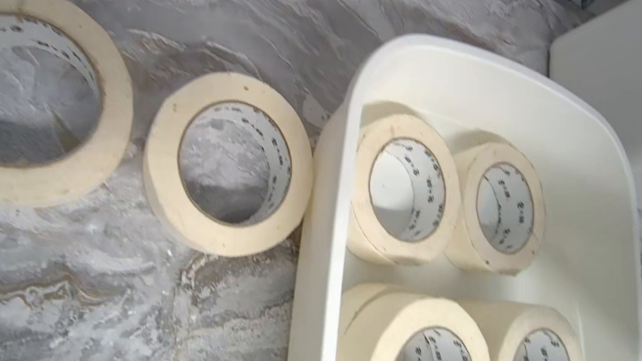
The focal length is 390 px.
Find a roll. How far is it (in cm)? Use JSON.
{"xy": [227, 98], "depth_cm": 25.9}
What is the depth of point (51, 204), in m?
0.22
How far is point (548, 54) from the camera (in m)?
0.47
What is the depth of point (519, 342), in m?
0.30
